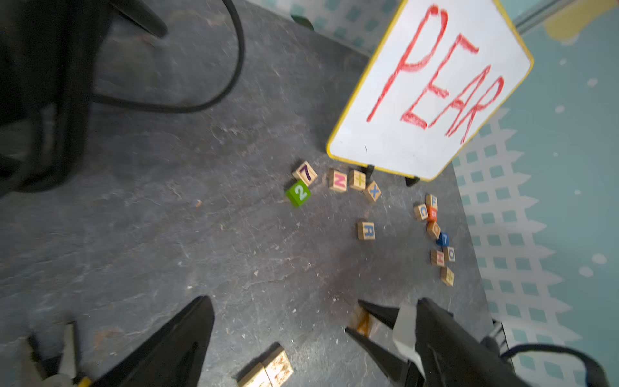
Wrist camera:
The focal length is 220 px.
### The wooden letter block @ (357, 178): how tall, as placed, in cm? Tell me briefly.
The wooden letter block @ (357, 178) rises 1.5 cm from the table.

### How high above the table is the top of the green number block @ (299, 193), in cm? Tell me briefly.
The top of the green number block @ (299, 193) is 1.6 cm above the table.

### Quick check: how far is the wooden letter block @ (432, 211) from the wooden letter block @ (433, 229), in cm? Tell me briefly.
Straight-line distance, the wooden letter block @ (432, 211) to the wooden letter block @ (433, 229): 4.1 cm.

